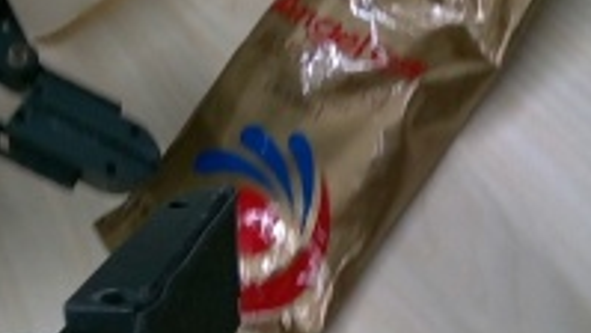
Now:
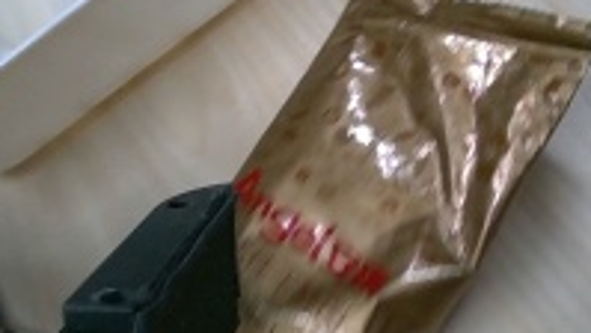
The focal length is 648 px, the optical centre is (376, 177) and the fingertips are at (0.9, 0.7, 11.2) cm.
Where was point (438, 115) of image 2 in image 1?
out of view
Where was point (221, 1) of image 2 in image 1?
out of view
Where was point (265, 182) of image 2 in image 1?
out of view
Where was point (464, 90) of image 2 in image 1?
out of view
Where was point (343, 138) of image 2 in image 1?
out of view
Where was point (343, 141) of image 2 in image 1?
out of view
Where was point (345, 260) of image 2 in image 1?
[386, 57]
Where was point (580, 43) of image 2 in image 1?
out of view
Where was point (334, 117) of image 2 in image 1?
out of view
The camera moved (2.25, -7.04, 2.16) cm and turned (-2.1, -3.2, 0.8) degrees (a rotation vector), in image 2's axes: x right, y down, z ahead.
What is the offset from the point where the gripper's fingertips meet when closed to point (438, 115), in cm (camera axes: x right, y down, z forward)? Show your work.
Same point in image 1: out of view, so can't triangulate
Estimated depth ~ 19.2 cm
Right of the camera = (x - centre x) * depth / focal length = (438 - 376) * 19.2 / 648 = 1.8 cm
Down from the camera = (y - centre y) * depth / focal length = (115 - 177) * 19.2 / 648 = -1.8 cm
From the fingertips = (right, down, depth) - fingertips = (1.8, -1.8, 19.2) - (0.9, 0.7, 11.2) = (0.9, -2.5, 8.0) cm
If I closed now, would that point be between the fingertips? no
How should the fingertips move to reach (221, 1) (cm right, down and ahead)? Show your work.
Same point in image 1: out of view, so can't triangulate
Estimated depth ~ 26.4 cm
Right of the camera = (x - centre x) * depth / focal length = (221 - 376) * 26.4 / 648 = -6.3 cm
Down from the camera = (y - centre y) * depth / focal length = (1 - 177) * 26.4 / 648 = -7.2 cm
From the fingertips = (right, down, depth) - fingertips = (-6.3, -7.2, 26.4) - (0.9, 0.7, 11.2) = (-7.2, -7.9, 15.2) cm
If I closed now, would that point be between the fingertips? no
